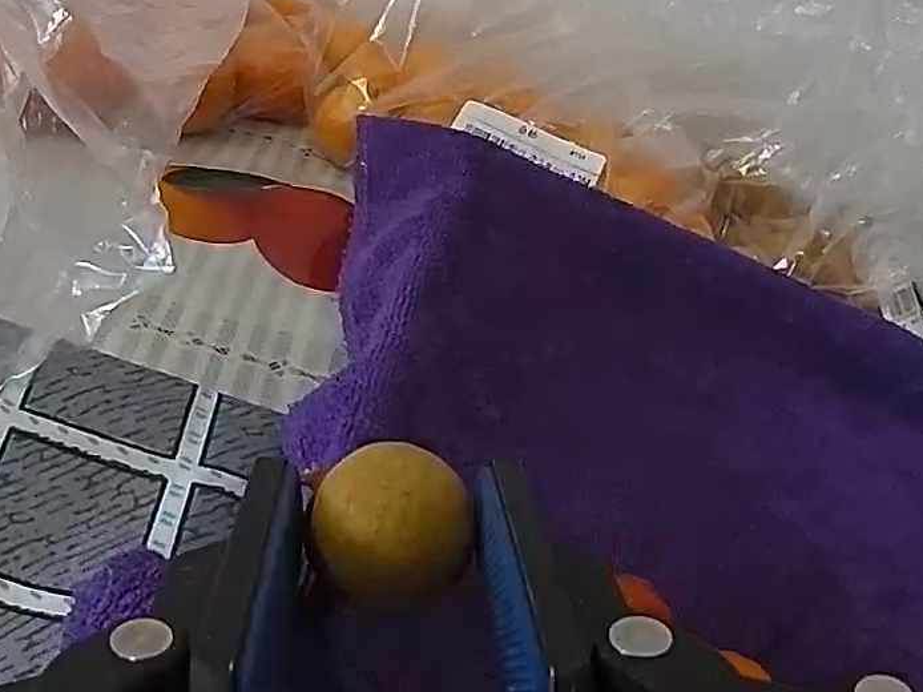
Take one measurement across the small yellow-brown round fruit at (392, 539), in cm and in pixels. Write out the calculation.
True size ≈ 2.3 cm
Edges: (392, 442), (392, 602)
Size in pixels = 602 - 442 = 160 px
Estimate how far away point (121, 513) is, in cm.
16.1
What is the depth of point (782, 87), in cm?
32.8
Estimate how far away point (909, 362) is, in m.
0.26
